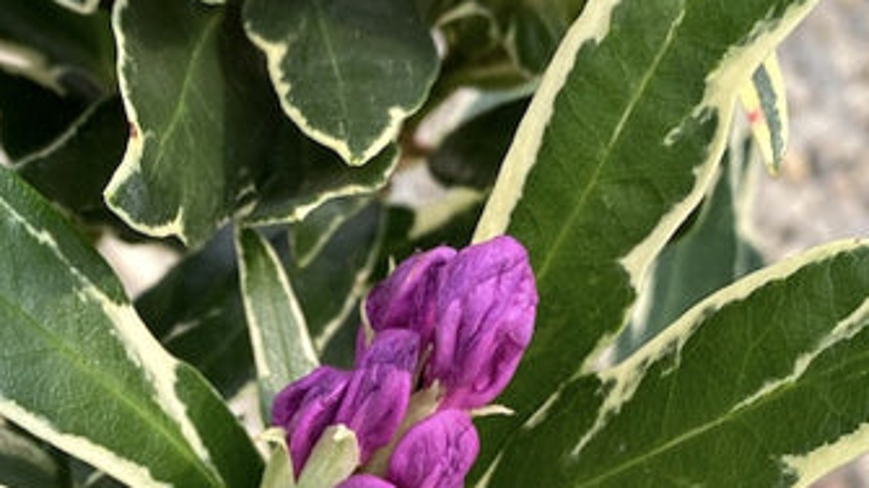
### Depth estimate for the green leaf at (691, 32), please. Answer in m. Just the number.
0.40

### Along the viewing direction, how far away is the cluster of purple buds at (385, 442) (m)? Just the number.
0.41

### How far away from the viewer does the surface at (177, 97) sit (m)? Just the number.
0.44

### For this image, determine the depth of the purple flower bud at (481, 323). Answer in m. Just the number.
0.40

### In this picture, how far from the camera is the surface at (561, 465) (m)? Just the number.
0.42

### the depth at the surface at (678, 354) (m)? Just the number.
0.41

